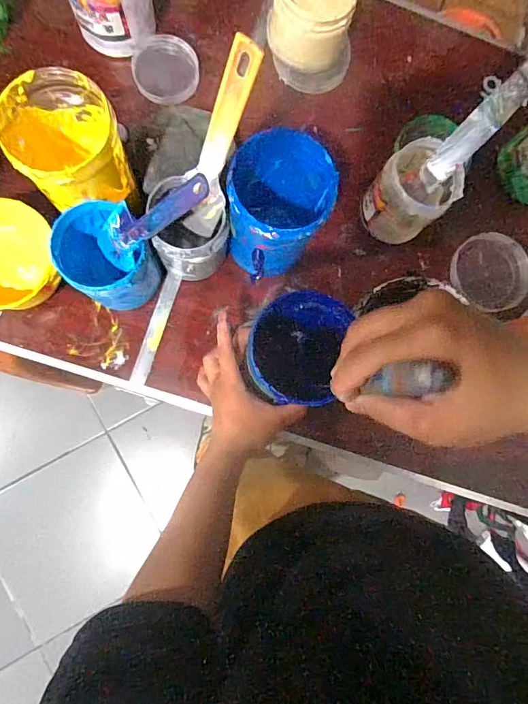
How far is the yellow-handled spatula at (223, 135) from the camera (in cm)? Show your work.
Edge pixels: (245, 35), (194, 233)
Real size ≈ 17.9 cm
Size in the image = √((245 − 194)² + (233 − 35)²) = 204 px
Focal length ≈ 420 px
Distance = focal length × real size ÷ size in the image = 420 × 17.9 ÷ 204 = 36.9 cm
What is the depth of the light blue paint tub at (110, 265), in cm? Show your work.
Edge pixels: (52, 262), (160, 262)
Real size ≈ 11.1 cm
Size in the image = 160 − 52 = 108 px
Distance = focal length × real size ÷ size in the image = 420 × 11.1 ÷ 108 = 43.2 cm
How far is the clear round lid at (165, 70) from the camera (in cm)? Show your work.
Edge pixels: (164, 34), (164, 105)
Real size ≈ 8.7 cm
Size in the image = 105 − 34 = 71 px
Distance = focal length × real size ÷ size in the image = 420 × 8.7 ÷ 71 = 51.5 cm
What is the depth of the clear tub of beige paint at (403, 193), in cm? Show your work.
Edge pixels: (376, 239), (462, 165)
Real size ≈ 13.0 cm
Size in the image = √((462 − 376)² + (239 − 165)²) = 113 px
Distance = focal length × real size ÷ size in the image = 420 × 13.0 ÷ 113 = 48.3 cm
